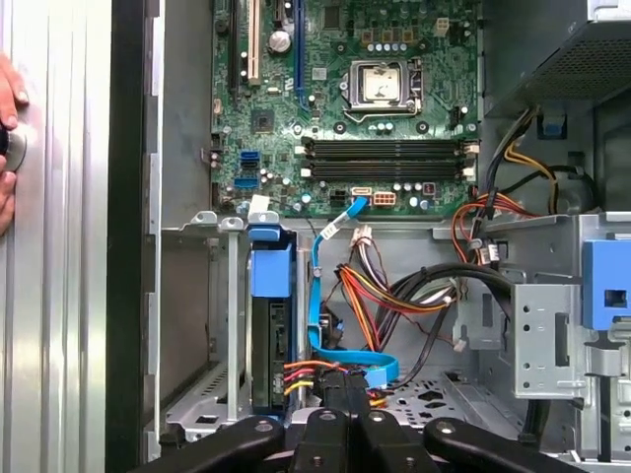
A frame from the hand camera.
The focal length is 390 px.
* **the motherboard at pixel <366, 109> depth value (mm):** 360
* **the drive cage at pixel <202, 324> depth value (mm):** 355
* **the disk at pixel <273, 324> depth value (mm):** 225
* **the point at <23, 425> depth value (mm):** 391
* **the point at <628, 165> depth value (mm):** 316
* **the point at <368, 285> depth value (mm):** 299
